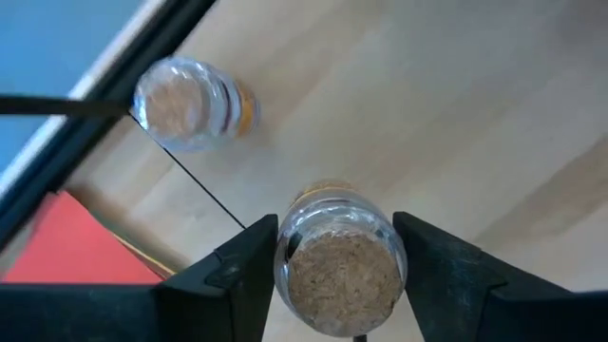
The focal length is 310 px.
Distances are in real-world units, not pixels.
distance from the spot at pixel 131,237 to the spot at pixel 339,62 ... 8in
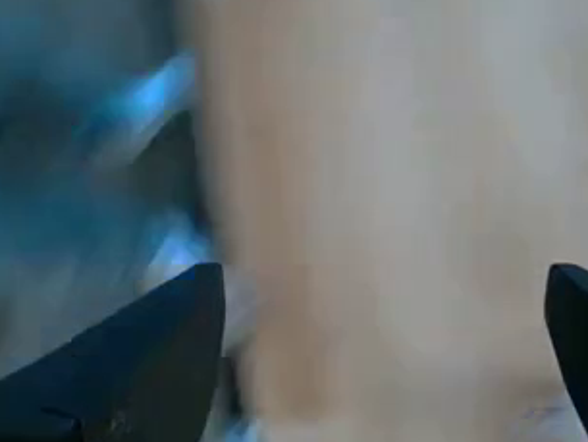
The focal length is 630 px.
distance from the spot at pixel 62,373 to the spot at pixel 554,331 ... 3in
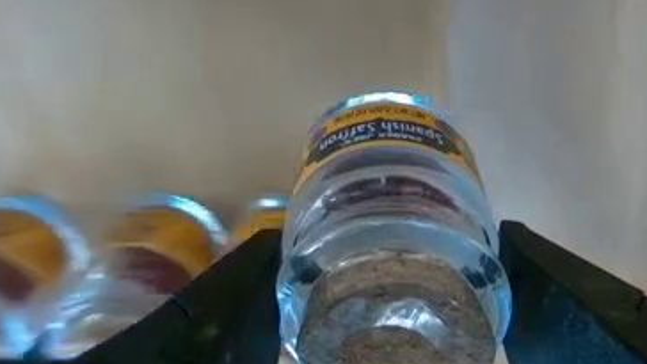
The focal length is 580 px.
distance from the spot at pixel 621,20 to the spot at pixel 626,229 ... 4in
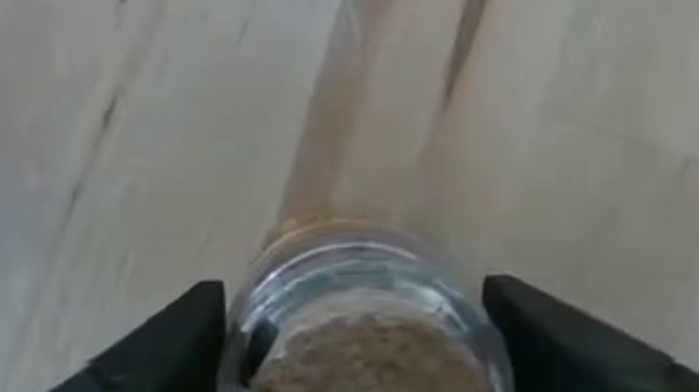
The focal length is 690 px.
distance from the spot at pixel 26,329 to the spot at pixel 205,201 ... 2in
